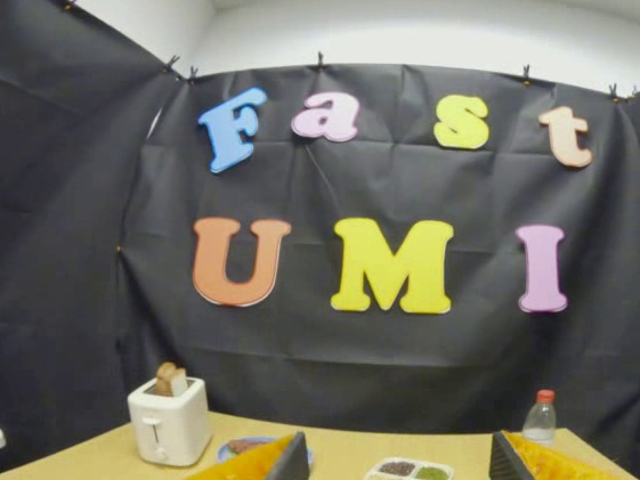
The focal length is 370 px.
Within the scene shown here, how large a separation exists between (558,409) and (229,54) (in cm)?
213.8

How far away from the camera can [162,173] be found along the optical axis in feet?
4.042

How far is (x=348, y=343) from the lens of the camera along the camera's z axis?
3.383 feet

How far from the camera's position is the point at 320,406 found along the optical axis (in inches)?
38.79

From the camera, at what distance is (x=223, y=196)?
48.64 inches

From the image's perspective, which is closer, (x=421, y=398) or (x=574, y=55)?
(x=421, y=398)

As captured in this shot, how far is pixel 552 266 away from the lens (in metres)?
0.974

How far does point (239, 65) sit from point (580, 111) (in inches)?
57.16

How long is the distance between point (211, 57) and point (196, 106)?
0.420 m

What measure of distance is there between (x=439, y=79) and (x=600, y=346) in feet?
4.133

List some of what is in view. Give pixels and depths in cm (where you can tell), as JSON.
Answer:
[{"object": "divided snack dish", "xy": [408, 479], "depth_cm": 52.8}, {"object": "small bottle", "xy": [541, 419], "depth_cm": 48.4}, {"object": "white toaster", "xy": [169, 421], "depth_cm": 54.4}, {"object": "bluish plate", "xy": [242, 449]}]

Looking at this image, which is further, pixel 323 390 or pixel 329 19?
pixel 329 19

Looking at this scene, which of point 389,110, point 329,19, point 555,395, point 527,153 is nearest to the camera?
point 555,395

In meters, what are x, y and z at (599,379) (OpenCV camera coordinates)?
(0.867, 0.500, 0.835)

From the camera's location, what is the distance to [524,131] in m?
1.133

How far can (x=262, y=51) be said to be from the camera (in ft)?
4.845

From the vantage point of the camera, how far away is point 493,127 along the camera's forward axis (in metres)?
1.164

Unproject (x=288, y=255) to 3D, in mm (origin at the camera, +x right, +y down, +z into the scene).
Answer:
(-100, 54, 1141)
